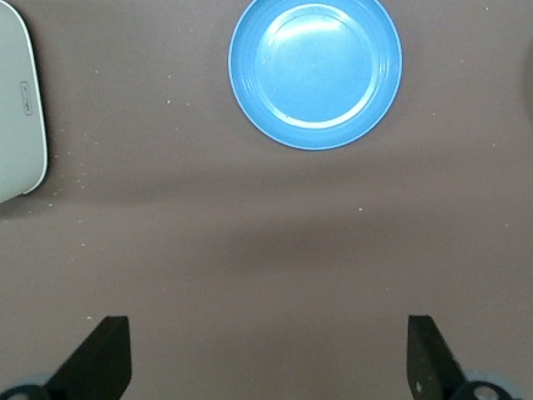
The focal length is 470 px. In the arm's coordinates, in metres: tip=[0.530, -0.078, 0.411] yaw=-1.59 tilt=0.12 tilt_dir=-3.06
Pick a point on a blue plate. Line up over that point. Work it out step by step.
Blue plate: at (316, 48)
Going straight down, the gripper lands at: (287, 129)
Gap right in the image: about 0.036 m
Gap up in the image: about 0.096 m
Image right, in the arm's axes = (cos(yaw), sin(yaw)) = (cos(-1.59), sin(-1.59)) = (-0.019, -1.000)
Image up, in the arm's axes = (-sin(yaw), cos(yaw)) = (1.000, -0.019)
Move = gap right * image right + gap up * image up = 0.036 * (-0.019, -1.000) + 0.096 * (1.000, -0.019) = (0.095, -0.038) m
Goal = tip + move = (0.530, -0.078) + (0.095, -0.038) = (0.625, -0.116) m
Distance to move = sqrt(0.095^2 + (-0.038)^2) = 0.102 m
Already lined up (within 0.02 m)? 0.102 >= 0.02, so no
